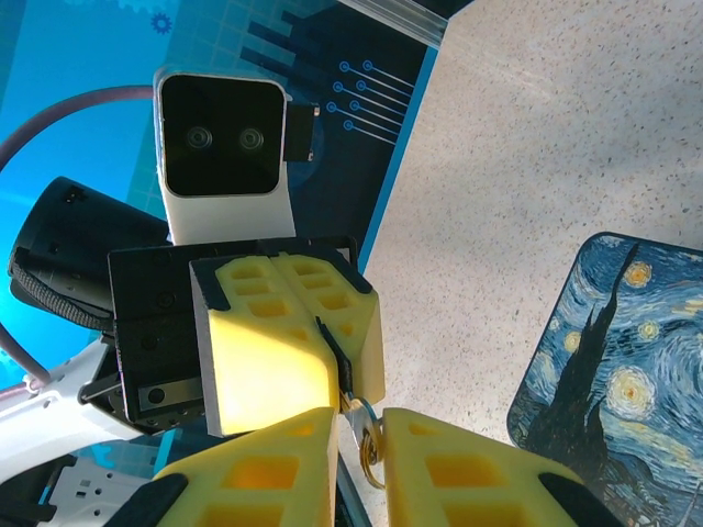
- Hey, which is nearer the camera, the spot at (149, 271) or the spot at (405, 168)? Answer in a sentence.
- Between the spot at (149, 271) and the spot at (405, 168), the lens is nearest to the spot at (149, 271).
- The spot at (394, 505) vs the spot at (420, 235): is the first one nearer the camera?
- Yes
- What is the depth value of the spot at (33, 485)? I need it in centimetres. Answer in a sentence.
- The distance from the camera to the spot at (33, 485) is 37.6 cm.
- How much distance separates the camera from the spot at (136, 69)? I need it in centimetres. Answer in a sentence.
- From the lens, the spot at (136, 69) is about 66.9 cm away.
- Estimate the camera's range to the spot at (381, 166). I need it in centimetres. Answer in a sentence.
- The spot at (381, 166) sits 81.0 cm from the camera.
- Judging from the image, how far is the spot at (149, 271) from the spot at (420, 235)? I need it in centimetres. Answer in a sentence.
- The segment joining the spot at (149, 271) and the spot at (420, 235) has a length of 47.1 cm.
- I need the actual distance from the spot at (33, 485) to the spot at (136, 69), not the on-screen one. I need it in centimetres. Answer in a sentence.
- From the spot at (33, 485) to the spot at (136, 69) it is 58.6 cm.
